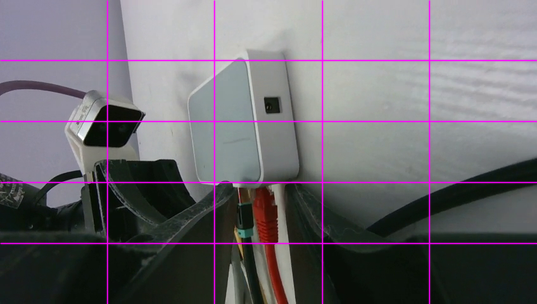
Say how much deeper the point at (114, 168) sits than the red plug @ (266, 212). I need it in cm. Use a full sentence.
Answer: Relative to the camera, the point at (114, 168) is deeper than the red plug @ (266, 212) by 5.5 cm.
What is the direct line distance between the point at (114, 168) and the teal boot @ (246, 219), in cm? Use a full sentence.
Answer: The estimated distance from the teal boot @ (246, 219) to the point at (114, 168) is 11.1 cm.
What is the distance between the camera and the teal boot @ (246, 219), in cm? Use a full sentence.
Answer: From where the picture was taken, the teal boot @ (246, 219) is about 17.0 cm away.
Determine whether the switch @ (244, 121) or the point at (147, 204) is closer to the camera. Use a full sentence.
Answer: In the comparison between the switch @ (244, 121) and the point at (147, 204), the closer to the camera is the switch @ (244, 121).
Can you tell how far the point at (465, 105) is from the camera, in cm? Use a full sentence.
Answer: Measured from the camera, the point at (465, 105) is 7.7 cm away.
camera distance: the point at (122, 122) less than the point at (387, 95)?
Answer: No.
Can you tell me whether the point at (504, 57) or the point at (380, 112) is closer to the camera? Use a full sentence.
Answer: Of the point at (504, 57) and the point at (380, 112), the lower depth value goes to the point at (504, 57).
